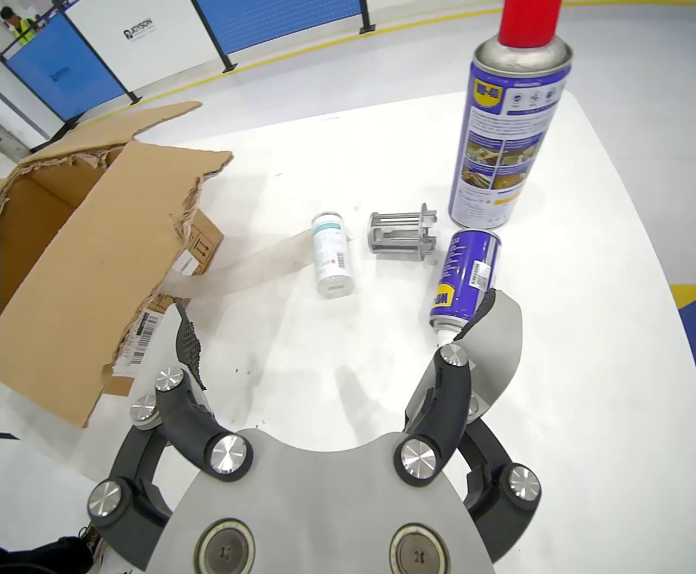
**In the actual world, the small blue can at pixel (465, 278) is how far from the white bottle at pixel (333, 255)?
A) 10.0in B) 5.2in C) 1.4in D) 2.7in**
B)

**Where along the depth axis is the small blue can at pixel (465, 278), counting from the camera?
A) 87.6in B) 8.4in C) 40.1in D) 18.4in**
B)

**Guess how far the surface at (589, 75) is from the lens.
A) 47.5in B) 67.6in**
A)

**Tell me: the surface at (237, 306) or the white bottle at pixel (333, 255), which is nearer the camera?
A) the white bottle at pixel (333, 255) B) the surface at (237, 306)**
A)

**what is distance between the surface at (589, 75) and the surface at (180, 274)
A) 166.1in B) 84.1in**
B)

**Depth estimate for the surface at (203, 93), please.
A) 225.0in B) 147.2in C) 96.3in D) 343.9in**
C)

**Based on this photo, what's the distance between the surface at (210, 108) and the surface at (203, 93)?
A) 8.6in B) 15.9in**
B)

**quick check: the surface at (404, 180) or the surface at (427, 293) closer to cam?
A) the surface at (427, 293) B) the surface at (404, 180)**
A)

